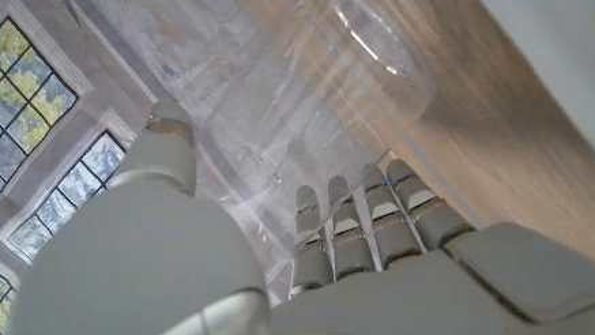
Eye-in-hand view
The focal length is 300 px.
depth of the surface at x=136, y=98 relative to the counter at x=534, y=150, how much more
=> 40.9cm
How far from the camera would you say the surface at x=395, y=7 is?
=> 14.5cm
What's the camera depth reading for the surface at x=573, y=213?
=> 13.1cm
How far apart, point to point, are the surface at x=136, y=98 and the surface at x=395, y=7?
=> 50.2cm
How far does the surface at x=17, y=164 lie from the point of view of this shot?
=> 55.3cm
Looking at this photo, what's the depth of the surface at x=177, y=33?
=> 53.6cm
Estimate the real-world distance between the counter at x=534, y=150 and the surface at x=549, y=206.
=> 3.9cm
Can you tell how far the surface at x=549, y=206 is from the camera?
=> 14.4cm
